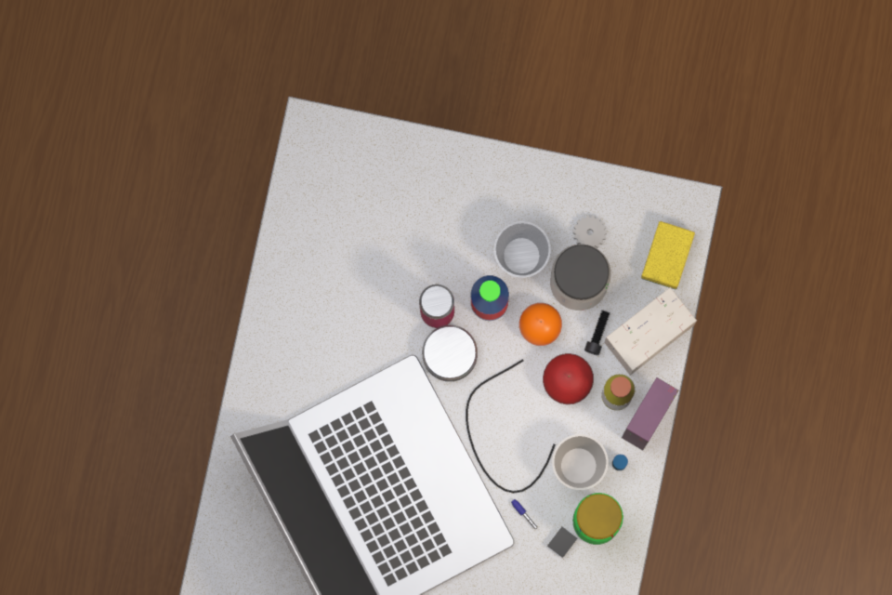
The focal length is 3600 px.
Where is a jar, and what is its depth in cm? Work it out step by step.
Pixel: (597, 518)
Opposite edges: (579, 536), (615, 500)
Span in pixels = sqrt((615 - 579)^2 + (536 - 500)^2) = 51 px
Actual span ≈ 7.8 cm
Distance from the camera = focal length * actual span / span in pixels = 3600 * 7.8 / 51 = 550.6 cm
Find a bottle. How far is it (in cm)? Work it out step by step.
Pixel: (489, 297)
Opposite edges: (470, 297), (508, 297)
Span in pixels = 508 - 470 = 38 px
Actual span ≈ 5.7 cm
Distance from the camera = focal length * actual span / span in pixels = 3600 * 5.7 / 38 = 540.0 cm
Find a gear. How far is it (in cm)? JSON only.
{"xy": [592, 226], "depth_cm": 553.1}
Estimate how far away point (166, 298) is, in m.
6.349
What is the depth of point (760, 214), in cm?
636.1
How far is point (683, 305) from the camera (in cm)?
544.6
